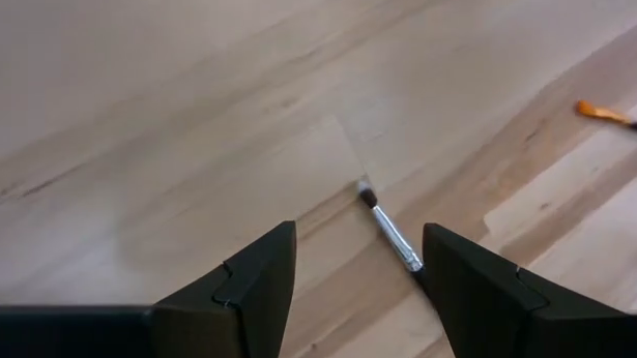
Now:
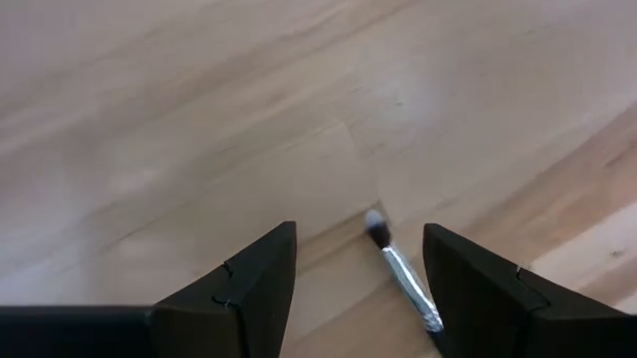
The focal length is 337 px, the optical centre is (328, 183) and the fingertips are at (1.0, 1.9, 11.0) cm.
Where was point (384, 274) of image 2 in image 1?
[374, 229]
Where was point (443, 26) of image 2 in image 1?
[402, 46]
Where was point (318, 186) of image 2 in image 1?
[321, 165]
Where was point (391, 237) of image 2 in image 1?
[377, 201]
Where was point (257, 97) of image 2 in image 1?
[271, 104]
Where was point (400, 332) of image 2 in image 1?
[389, 278]
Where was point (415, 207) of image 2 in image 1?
[394, 176]
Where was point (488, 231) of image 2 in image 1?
[447, 193]
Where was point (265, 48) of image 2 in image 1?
[278, 68]
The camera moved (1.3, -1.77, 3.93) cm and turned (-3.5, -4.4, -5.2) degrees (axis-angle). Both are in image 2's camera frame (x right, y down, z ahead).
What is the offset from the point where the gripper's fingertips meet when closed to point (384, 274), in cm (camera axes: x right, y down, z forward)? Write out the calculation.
Match in image 1: (374, 229)
Lens distortion: small
With the camera's turn undone = (374, 229) rotated by (3.5, 4.4, 5.2) degrees = (397, 214)
Shift in y = 214 - 274 = -60 px
Pixels from centre = 214 - 183 = 31 px
Depth = (focal length · move down - pixels from centre · move ahead) / shift = (337 · (-1.77) - 31 · 3.93) / (-60) = (-596.49 - 121.83) / (-60) = -718.32 / (-60) = 12.0 cm
Right of the camera = (x - centre x) · depth / focal length = (384 - 328) · 12.0 / 337 = 2.0 cm
Down from the camera = (y - centre y) · depth / focal length = (274 - 183) · 12.0 / 337 = 3.2 cm
Offset = (right, down, depth) - fingertips = (2.0, 3.2, 12.0) - (1.0, 1.9, 11.0) = (1.0, 1.3, 1.0) cm
Would closing now pinch that exact spot? maybe
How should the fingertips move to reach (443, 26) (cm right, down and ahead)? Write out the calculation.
Match in image 1: (402, 46)
Lens distortion: small
With the camera's turn undone = (402, 46) rotated by (3.5, 4.4, 5.2) degrees = (446, 27)
Shift in x = 446 - 443 = 3 px, too small to triangulate
Estimated depth ≈ 11.0 cm
Right of the camera = (x - centre x) · depth / focal length = (443 - 328) · 11.0 / 337 = 3.8 cm
Down from the camera = (y - centre y) · depth / focal length = (26 - 183) · 11.0 / 337 = -5.1 cm
Offset = (right, down, depth) - fingertips = (3.8, -5.1, 11.0) - (1.0, 1.9, 11.0) = (2.8, -7.0, 0.0) cm
Would closing now pinch that exact spot? no
